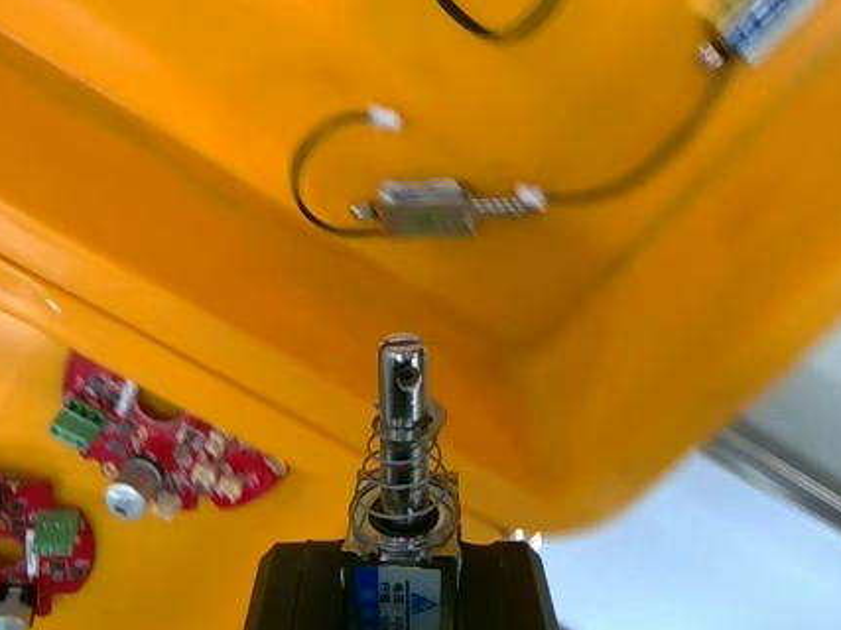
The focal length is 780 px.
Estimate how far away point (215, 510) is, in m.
0.320
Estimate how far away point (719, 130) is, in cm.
24.6
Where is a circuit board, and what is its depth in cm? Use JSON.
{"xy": [107, 420], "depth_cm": 29.0}
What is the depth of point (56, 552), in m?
0.311
